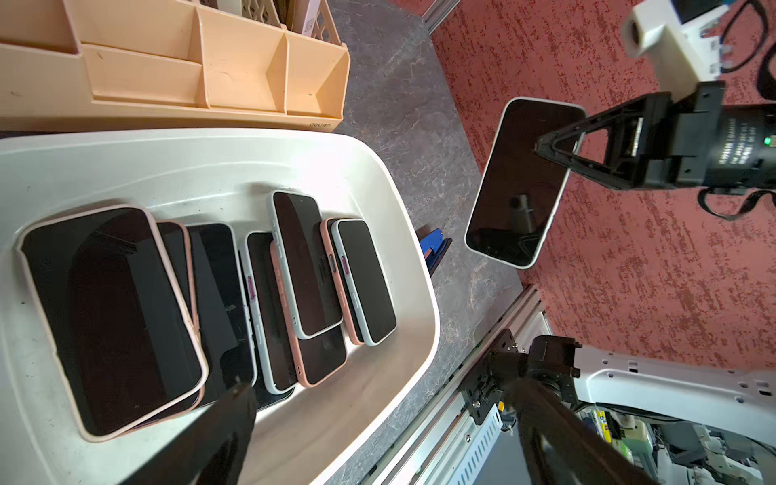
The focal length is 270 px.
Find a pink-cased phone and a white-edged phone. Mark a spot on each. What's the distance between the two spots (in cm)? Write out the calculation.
Pink-cased phone: at (324, 224), depth ≈ 33.0 cm
White-edged phone: at (311, 292), depth ≈ 29.3 cm
Offset in the image plane ≈ 7.0 cm
Depth offset = 33.0 − 29.3 = 3.7 cm
Straight-line distance = √(offset in the image plane² + depth offset²) = √(7.0² + 3.7²) = 7.9 cm
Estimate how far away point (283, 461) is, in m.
0.240
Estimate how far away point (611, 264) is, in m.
0.609
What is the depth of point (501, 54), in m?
0.660
